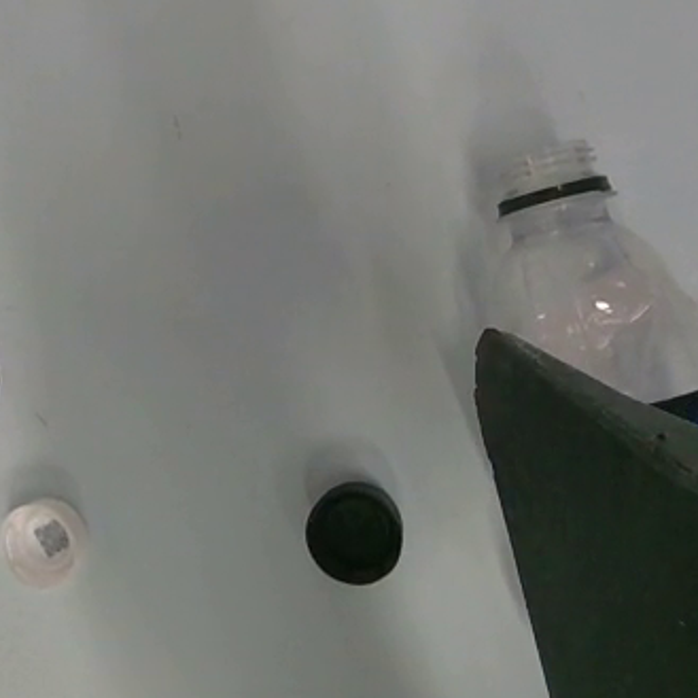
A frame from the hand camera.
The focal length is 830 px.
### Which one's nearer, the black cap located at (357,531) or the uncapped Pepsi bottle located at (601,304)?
the uncapped Pepsi bottle

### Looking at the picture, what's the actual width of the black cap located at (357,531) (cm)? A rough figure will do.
3 centimeters

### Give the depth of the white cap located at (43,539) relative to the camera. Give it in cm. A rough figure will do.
30 centimeters

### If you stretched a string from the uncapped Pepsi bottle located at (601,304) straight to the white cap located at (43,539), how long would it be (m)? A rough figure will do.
0.21 meters

